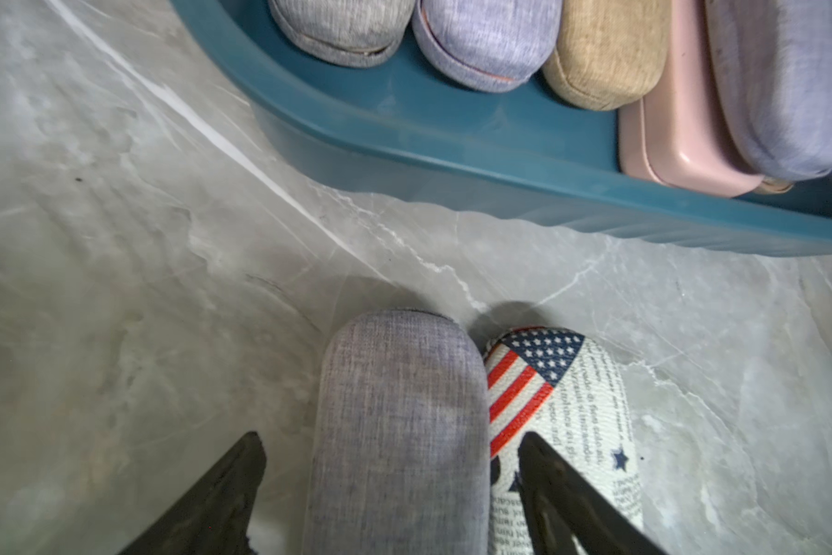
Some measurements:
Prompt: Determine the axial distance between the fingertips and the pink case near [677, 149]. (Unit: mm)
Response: 93mm

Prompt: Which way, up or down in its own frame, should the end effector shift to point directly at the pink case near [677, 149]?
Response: up

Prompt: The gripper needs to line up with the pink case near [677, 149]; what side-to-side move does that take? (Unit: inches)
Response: 5.3in to the right

